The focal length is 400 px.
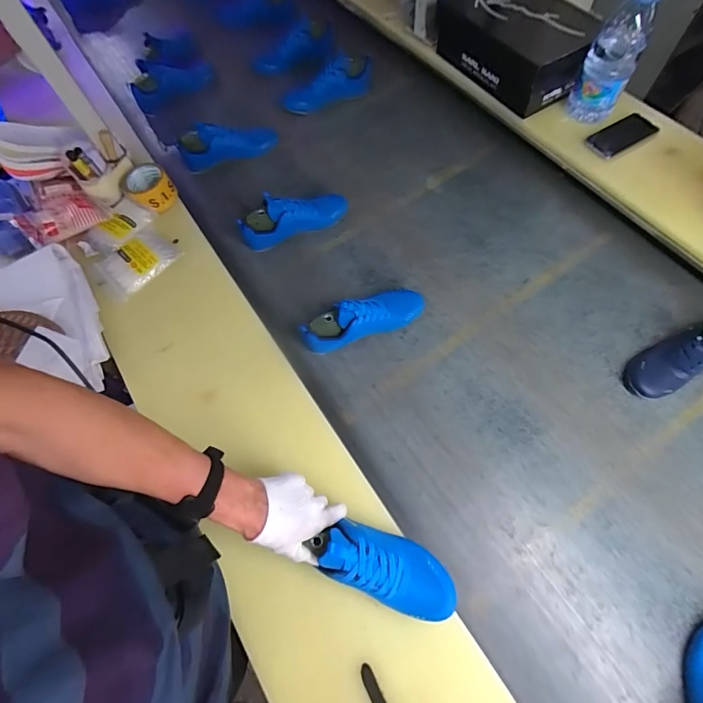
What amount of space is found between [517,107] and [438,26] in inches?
14.16

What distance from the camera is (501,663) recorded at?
572 millimetres

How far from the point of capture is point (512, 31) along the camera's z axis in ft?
3.822

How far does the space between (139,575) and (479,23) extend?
1510 mm

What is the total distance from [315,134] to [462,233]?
0.477m

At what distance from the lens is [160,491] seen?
15.11 inches

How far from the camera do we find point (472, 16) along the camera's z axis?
1.131 m

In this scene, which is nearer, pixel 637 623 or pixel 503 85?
pixel 637 623

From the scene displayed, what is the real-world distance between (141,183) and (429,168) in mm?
675

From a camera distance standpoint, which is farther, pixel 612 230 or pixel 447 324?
pixel 612 230

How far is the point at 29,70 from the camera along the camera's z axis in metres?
1.070

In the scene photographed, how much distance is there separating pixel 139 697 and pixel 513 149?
1197 mm

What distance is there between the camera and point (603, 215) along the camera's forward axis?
0.913m

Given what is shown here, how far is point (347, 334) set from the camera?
29.33 inches

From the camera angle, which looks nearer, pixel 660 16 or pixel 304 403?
pixel 304 403

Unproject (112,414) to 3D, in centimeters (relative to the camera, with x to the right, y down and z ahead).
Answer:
(-21.1, 5.6, 35.0)

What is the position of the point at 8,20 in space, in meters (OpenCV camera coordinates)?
(-0.526, -0.508, 0.608)

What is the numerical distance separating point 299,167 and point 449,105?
18.20 inches

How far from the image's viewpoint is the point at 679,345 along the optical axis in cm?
70.9

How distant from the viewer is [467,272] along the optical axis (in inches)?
33.38

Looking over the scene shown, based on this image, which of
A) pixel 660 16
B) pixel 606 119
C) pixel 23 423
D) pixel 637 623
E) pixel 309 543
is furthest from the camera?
pixel 660 16

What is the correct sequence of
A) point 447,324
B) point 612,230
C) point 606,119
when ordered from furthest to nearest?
1. point 606,119
2. point 612,230
3. point 447,324

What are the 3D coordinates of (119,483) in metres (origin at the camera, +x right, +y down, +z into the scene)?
(-0.211, 0.120, 0.360)
